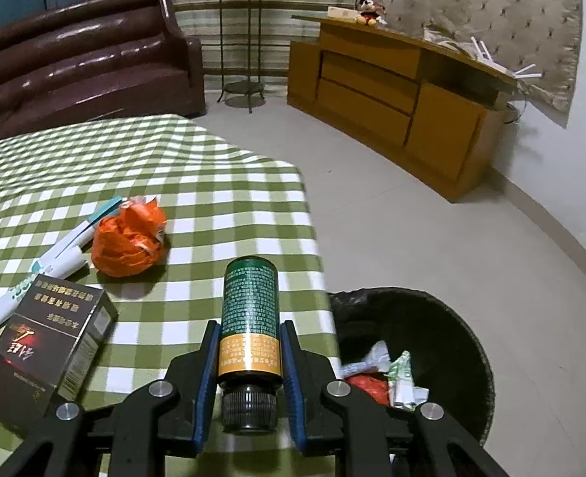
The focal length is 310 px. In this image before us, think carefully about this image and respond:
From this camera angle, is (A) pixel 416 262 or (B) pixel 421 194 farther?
(B) pixel 421 194

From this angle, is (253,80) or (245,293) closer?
(245,293)

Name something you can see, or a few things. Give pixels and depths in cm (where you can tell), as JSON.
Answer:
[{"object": "crumpled orange bag", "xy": [129, 242], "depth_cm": 14.7}, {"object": "dark cigarette box", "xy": [52, 337], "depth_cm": 10.7}, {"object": "wooden cabinet", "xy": [401, 96], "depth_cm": 130.7}, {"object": "black trash bin", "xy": [440, 327], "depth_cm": 30.1}, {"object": "orange band", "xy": [249, 354]}]

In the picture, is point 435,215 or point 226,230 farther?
point 435,215

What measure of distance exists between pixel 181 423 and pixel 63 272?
0.146 m

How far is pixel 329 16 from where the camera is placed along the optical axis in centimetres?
149.0

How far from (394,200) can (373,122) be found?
504 millimetres

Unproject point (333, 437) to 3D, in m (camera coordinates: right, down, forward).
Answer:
(0.011, 0.047, 0.062)

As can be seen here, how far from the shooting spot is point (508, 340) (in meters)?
0.806

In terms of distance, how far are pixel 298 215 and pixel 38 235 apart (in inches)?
8.08

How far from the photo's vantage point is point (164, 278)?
168mm

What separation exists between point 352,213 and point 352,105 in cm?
75.3

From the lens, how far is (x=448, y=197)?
4.368 ft

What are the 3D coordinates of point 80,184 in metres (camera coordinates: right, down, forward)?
(-0.188, -0.052, 0.225)

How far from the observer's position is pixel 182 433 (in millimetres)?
59

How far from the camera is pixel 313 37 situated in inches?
73.57

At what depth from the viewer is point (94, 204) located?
0.206 metres

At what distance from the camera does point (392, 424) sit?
0.068 metres
